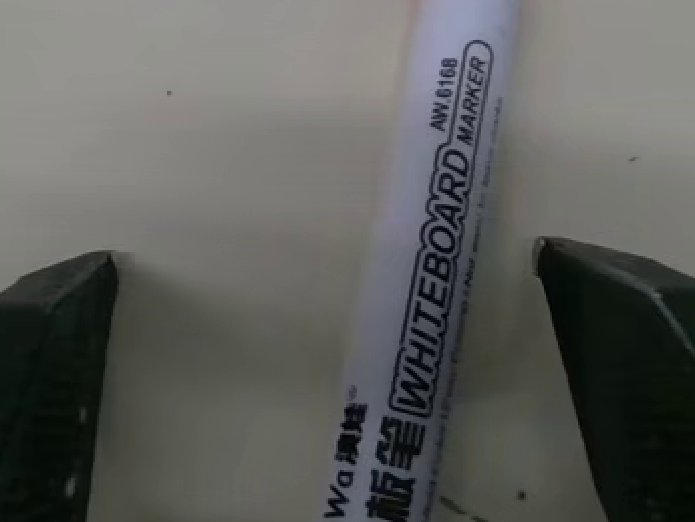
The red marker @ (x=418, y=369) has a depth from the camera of 100 mm.
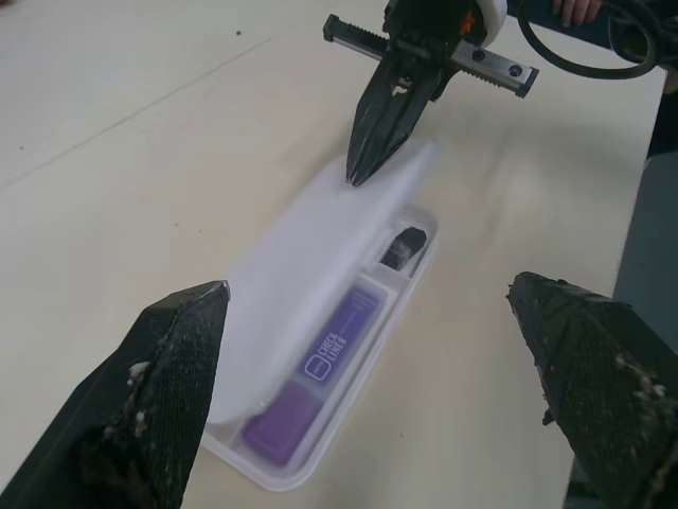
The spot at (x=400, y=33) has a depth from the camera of 194 mm.
